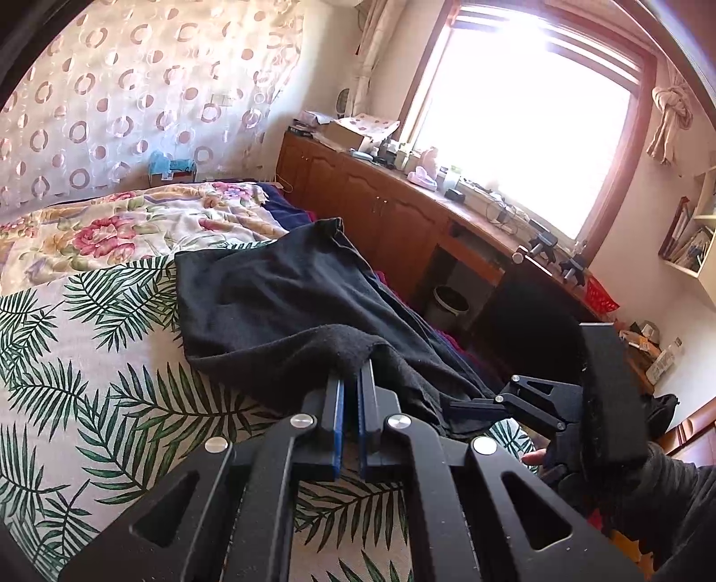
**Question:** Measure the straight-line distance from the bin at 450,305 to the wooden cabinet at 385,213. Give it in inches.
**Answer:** 25.5 in

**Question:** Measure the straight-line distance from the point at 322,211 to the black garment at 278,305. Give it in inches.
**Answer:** 64.5 in

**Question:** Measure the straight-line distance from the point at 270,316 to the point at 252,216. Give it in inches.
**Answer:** 35.7 in

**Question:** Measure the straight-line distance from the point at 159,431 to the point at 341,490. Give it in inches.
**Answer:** 5.7 in

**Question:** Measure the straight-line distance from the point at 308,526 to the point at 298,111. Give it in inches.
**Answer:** 92.9 in

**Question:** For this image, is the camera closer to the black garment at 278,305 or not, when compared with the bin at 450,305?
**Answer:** yes

